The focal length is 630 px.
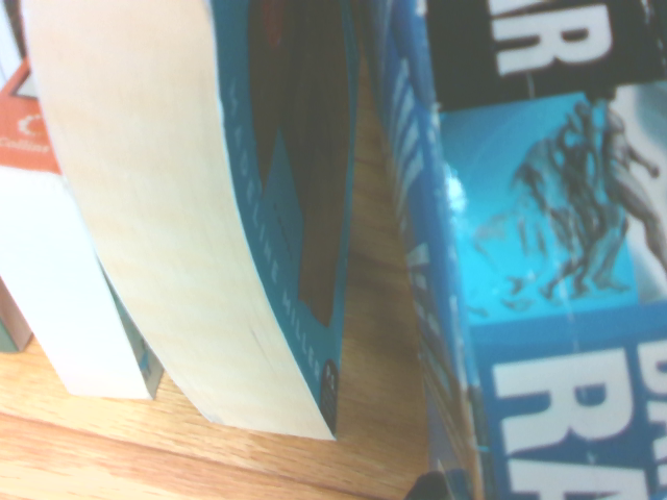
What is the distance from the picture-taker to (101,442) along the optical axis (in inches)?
6.46

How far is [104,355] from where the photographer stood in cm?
15.8

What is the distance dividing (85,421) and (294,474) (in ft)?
0.185

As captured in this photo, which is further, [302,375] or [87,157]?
[302,375]

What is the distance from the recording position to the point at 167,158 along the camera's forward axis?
110 millimetres

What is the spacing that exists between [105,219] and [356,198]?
0.140m

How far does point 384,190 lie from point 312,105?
7.1 centimetres

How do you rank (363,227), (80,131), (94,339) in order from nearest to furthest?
(80,131) → (94,339) → (363,227)

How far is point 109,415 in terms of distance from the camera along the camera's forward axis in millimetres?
169

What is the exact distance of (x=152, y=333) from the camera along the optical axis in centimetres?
14.4

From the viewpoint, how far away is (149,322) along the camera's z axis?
14.1 cm

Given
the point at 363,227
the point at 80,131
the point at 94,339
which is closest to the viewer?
the point at 80,131

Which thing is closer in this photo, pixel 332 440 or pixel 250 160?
pixel 250 160

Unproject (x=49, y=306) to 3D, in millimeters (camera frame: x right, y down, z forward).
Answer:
(-64, 14, 144)

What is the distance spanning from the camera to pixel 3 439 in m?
0.160

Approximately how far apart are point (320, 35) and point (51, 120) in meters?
0.123

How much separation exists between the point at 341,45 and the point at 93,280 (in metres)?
0.154

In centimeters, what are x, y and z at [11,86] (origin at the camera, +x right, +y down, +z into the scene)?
(-6.6, -3.2, 13.0)

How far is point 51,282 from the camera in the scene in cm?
13.8

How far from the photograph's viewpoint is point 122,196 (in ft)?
0.378

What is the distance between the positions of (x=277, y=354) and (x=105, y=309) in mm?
40

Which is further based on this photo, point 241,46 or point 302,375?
point 302,375

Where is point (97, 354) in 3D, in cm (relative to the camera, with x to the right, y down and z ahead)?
(-5.9, 2.7, 15.7)
